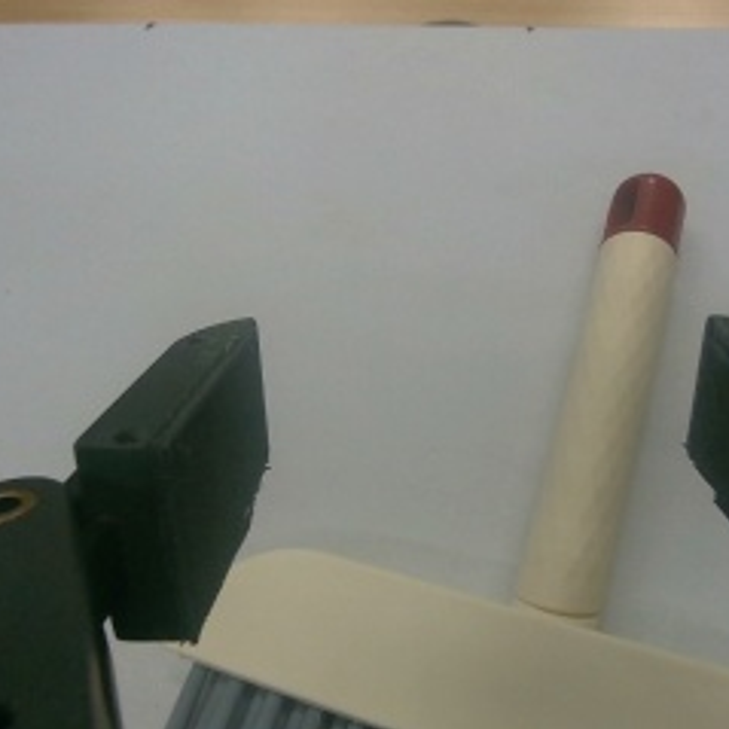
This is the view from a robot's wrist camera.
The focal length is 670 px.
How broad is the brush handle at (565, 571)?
2.1 cm
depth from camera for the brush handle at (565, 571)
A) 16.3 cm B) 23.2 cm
A
